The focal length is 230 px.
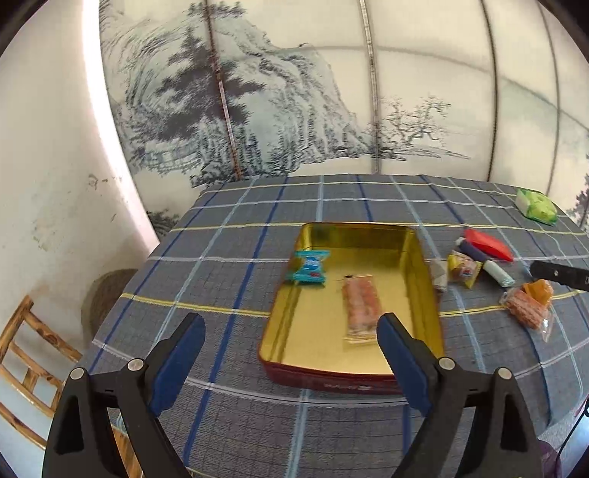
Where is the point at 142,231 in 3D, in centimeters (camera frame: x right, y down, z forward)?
(-73.1, -4.3, 96.3)

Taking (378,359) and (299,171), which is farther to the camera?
(299,171)

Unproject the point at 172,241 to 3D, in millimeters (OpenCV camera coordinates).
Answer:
(-270, 2, 472)

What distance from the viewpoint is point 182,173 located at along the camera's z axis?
0.803 metres

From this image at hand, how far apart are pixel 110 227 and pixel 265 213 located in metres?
0.761

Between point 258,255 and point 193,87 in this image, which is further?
point 193,87

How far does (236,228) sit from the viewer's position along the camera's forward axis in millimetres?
478

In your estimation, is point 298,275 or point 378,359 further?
point 298,275

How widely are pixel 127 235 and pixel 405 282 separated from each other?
42.40 inches

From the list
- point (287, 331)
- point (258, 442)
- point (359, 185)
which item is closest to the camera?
point (258, 442)

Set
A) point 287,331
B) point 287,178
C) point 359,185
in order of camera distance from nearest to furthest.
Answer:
point 287,331
point 359,185
point 287,178

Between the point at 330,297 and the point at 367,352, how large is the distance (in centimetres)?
9.4

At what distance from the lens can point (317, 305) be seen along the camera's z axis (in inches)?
11.53

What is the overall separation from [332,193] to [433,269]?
13.55 inches

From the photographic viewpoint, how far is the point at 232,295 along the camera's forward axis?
1.059 ft

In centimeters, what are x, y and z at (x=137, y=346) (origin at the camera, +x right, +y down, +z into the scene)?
(-22.3, 14.9, 25.0)

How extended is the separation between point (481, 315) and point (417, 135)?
2.189 feet

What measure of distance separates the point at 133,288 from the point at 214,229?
8.43 inches

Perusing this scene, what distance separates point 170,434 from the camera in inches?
6.04

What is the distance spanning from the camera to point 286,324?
0.889ft

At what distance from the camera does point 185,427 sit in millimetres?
163

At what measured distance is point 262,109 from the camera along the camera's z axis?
67.4 cm

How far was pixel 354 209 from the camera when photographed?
48.8 centimetres
